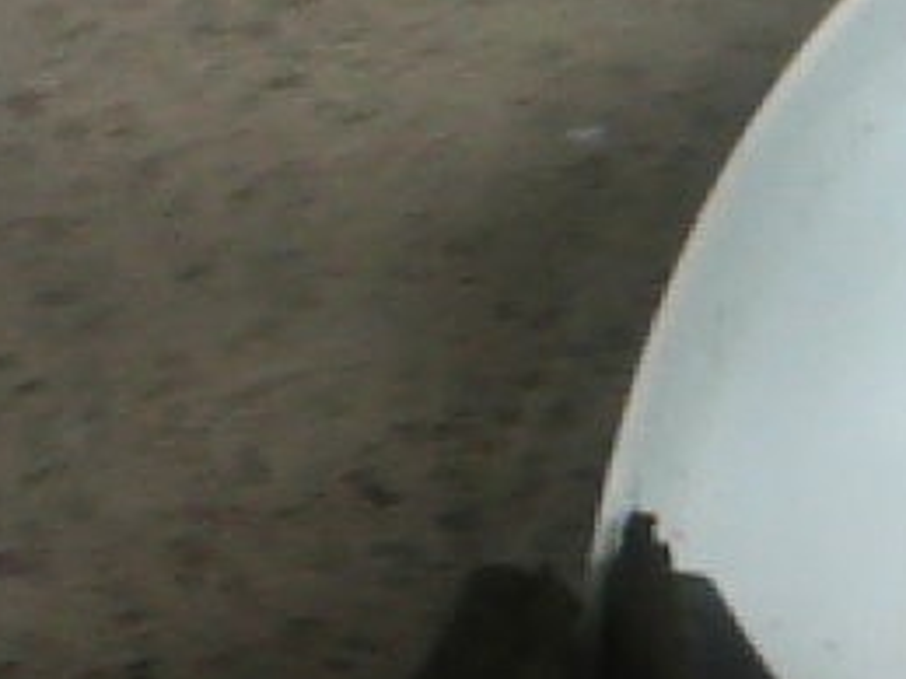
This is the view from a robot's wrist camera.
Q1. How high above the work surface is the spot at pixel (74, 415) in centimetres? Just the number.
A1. 0.0

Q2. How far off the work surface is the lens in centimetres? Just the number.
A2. 19.5

